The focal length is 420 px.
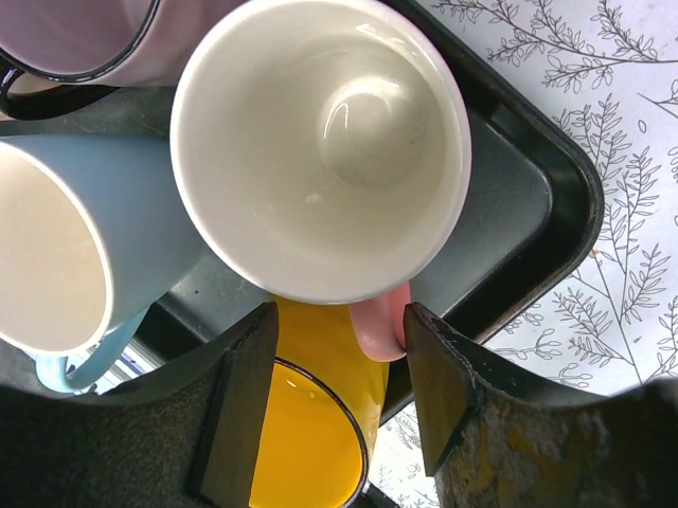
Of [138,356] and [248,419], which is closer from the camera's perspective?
[248,419]

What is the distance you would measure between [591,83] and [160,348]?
0.886 feet

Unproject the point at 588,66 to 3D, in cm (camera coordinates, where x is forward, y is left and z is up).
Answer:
(17.1, -10.3, 8.1)

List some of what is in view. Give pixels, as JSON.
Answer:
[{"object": "yellow cup", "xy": [319, 434]}, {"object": "salmon cup", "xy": [319, 139]}]

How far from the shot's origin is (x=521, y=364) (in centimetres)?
22.4

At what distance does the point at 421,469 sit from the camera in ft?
0.875

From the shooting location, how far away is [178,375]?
0.269 feet

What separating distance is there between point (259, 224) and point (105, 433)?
0.092 meters

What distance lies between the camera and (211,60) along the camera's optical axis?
10.6 centimetres

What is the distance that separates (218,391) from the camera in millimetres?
82

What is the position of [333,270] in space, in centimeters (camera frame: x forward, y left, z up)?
(13.0, 0.3, -0.4)

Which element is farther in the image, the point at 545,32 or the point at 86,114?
the point at 86,114

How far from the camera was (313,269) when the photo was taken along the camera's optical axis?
0.428ft

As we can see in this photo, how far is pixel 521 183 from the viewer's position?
7.56 inches

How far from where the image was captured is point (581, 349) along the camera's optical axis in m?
0.213

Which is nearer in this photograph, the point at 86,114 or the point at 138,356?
the point at 86,114

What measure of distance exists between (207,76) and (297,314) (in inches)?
4.23

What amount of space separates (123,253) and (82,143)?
0.156 feet
